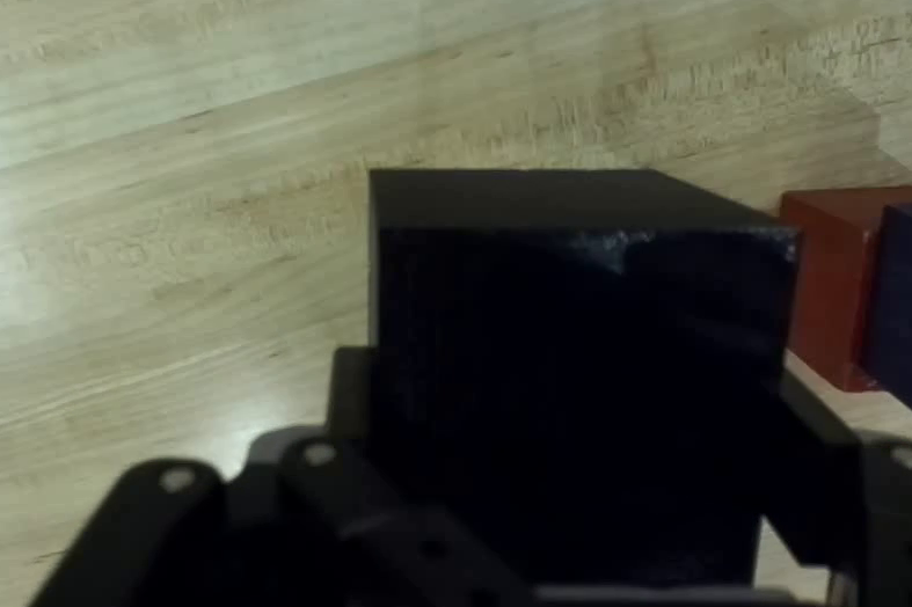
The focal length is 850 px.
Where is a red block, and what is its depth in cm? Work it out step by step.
Position in the image: (824, 283)
Edges: (800, 358), (876, 187)
Apparent size = sqrt((876 - 800)^2 + (358 - 187)^2) = 187 px
True size: about 6.1 cm
Depth = focal length * true size / apparent size = 850 * 6.1 / 187 = 27.7 cm
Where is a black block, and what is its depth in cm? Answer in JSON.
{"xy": [584, 312], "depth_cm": 13.5}
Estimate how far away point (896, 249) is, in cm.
22.4
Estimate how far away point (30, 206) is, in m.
0.28
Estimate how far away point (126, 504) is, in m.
0.11
